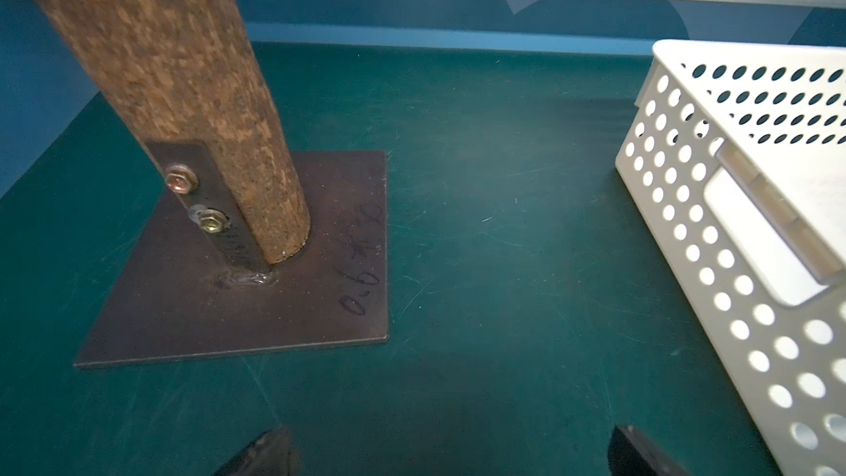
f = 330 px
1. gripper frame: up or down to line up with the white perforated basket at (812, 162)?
Up
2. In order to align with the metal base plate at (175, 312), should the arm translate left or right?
Left
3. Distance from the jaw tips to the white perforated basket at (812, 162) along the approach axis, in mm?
About 203 millimeters
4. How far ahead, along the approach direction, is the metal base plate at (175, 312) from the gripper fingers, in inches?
About 2.7 inches
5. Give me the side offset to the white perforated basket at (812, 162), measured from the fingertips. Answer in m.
Right 0.289 meters
